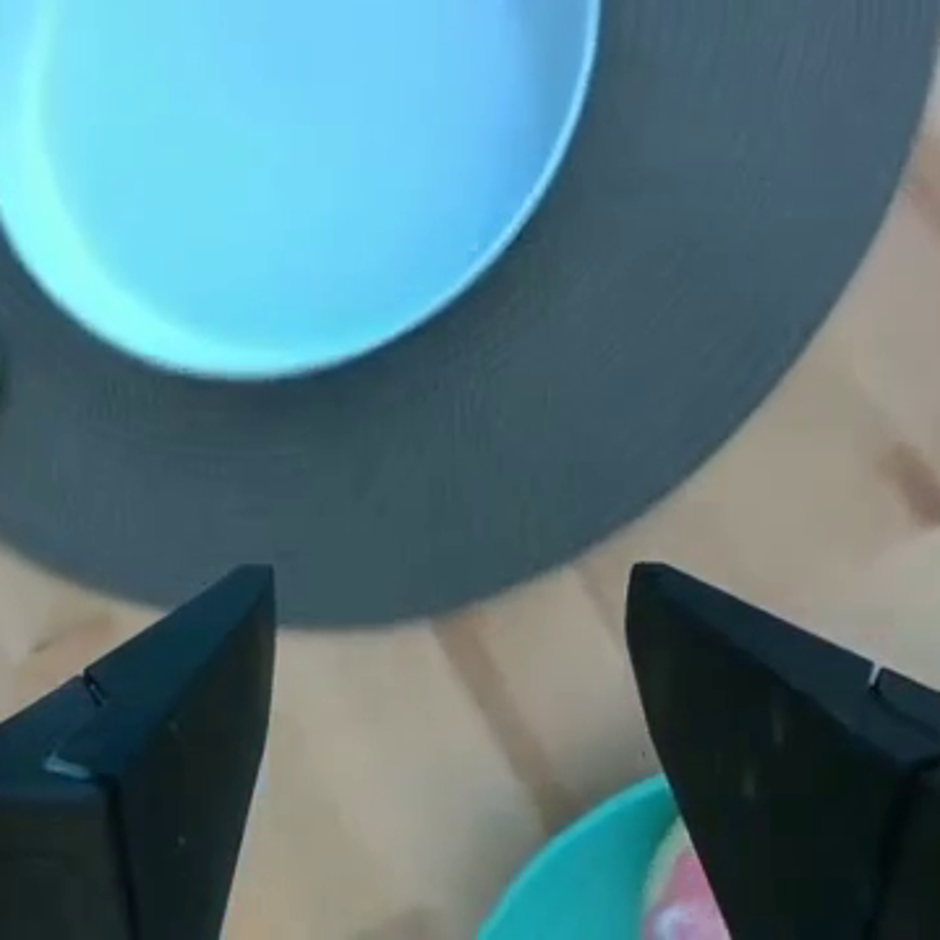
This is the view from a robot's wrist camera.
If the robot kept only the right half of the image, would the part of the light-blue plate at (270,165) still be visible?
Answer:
No
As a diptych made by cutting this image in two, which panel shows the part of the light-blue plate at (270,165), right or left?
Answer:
Left
